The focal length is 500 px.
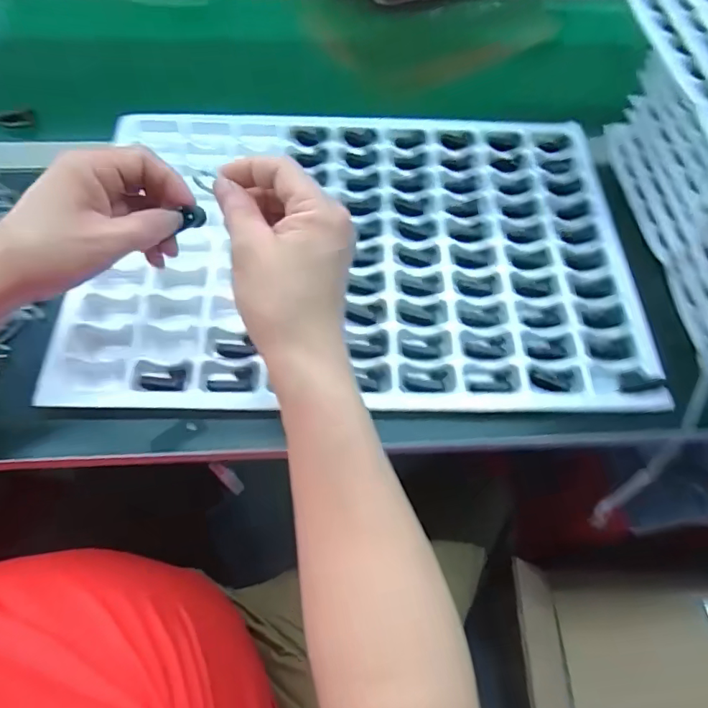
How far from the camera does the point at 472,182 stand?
0.50 m

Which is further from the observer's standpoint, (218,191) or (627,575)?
(627,575)

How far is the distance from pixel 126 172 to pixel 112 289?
0.412 ft

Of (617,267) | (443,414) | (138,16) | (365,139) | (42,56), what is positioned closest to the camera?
(443,414)

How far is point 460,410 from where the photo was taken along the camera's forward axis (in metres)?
0.39

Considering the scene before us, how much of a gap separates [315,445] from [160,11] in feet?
2.34

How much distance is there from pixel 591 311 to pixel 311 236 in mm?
273

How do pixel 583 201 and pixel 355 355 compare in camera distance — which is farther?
pixel 583 201

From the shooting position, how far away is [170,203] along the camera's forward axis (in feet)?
1.21

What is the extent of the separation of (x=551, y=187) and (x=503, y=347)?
0.642 feet

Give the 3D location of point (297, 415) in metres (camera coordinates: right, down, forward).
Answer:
(-0.031, 0.034, 0.278)

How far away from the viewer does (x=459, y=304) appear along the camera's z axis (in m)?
0.43

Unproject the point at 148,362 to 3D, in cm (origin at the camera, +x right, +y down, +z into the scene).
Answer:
(-16.1, 0.7, 39.6)

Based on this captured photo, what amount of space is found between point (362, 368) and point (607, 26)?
71.2 cm

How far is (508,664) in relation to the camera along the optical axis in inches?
33.64

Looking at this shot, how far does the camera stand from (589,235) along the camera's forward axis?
1.552 feet

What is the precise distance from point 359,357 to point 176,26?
1.976ft

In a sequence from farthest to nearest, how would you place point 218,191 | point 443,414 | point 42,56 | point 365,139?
point 42,56 > point 365,139 > point 443,414 > point 218,191

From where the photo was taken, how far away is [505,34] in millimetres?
729

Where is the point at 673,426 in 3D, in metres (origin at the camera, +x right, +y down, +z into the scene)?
(0.251, 0.057, 0.395)

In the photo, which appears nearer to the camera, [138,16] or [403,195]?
[403,195]

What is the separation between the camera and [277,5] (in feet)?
2.28

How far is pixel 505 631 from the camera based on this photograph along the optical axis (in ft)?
2.87
